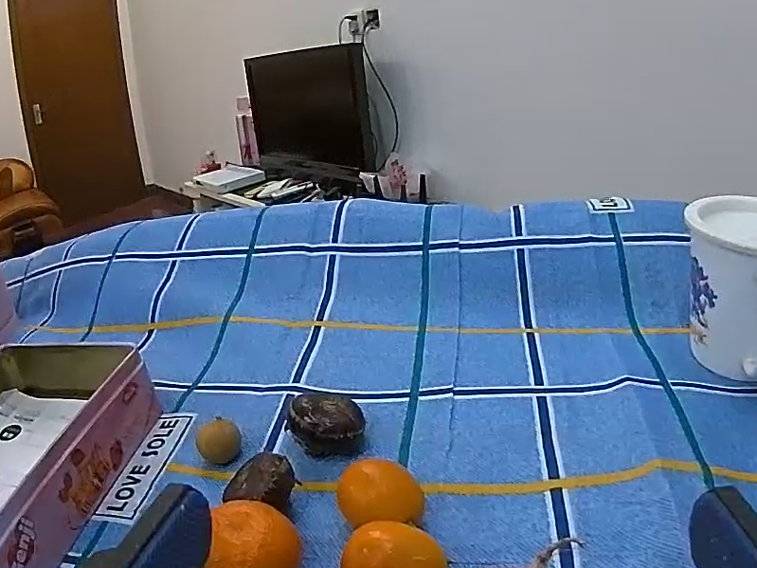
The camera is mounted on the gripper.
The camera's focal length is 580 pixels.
(1) Any idea how far the dark brown fruit located at (328, 424) is from the blue checked cloth located at (513, 356)? In mm, please. No need to be exact.
Solution: 140 mm.
(2) Exceeds 20 mm in width: the dark brown fruit located at (328, 424)? (Y/N)
Solution: Y.
(3) How far does the camera sit from the blue checked cloth located at (513, 356)? In mm, please. No need to be exact.
Solution: 379 mm.
(4) From the camera, how far is the dark brown fruit located at (328, 424)? In mm, please. No need to be exact.
Solution: 290 mm.
